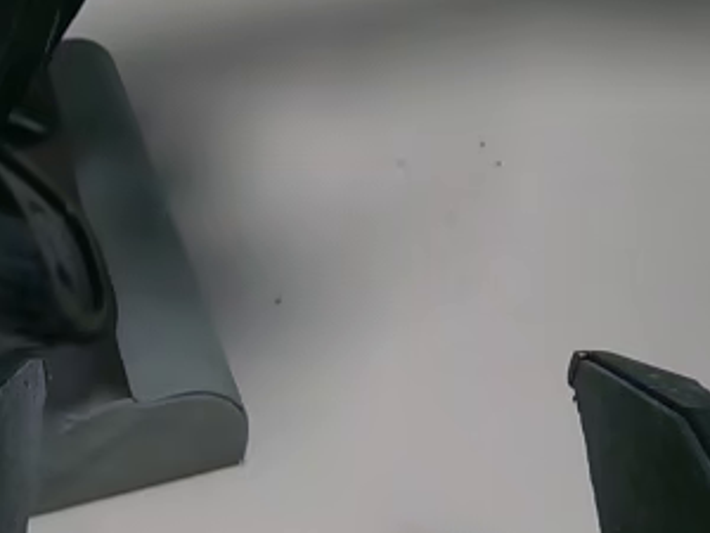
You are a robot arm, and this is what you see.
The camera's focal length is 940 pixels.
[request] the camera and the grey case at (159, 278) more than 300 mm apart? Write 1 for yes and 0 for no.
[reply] 0
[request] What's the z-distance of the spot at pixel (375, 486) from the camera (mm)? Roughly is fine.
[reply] 187 mm
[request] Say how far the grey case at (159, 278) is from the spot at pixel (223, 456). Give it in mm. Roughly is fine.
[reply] 41 mm
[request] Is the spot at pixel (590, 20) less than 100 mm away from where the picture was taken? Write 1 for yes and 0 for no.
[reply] 0
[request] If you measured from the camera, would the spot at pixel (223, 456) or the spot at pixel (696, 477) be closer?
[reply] the spot at pixel (696, 477)
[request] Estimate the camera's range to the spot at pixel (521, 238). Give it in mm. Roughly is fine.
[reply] 248 mm
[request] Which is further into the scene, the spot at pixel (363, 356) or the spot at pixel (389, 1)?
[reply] the spot at pixel (389, 1)
